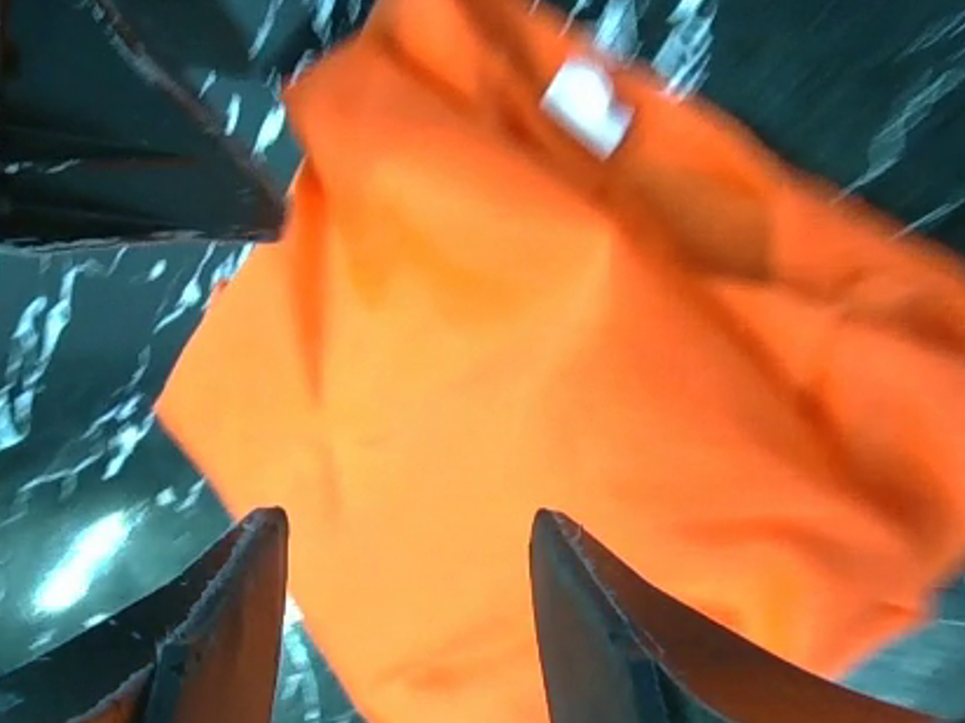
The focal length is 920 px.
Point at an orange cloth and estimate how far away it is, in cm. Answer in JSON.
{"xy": [671, 342], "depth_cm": 20.8}
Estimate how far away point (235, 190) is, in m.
0.240
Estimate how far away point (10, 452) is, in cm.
42.5
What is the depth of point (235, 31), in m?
0.303
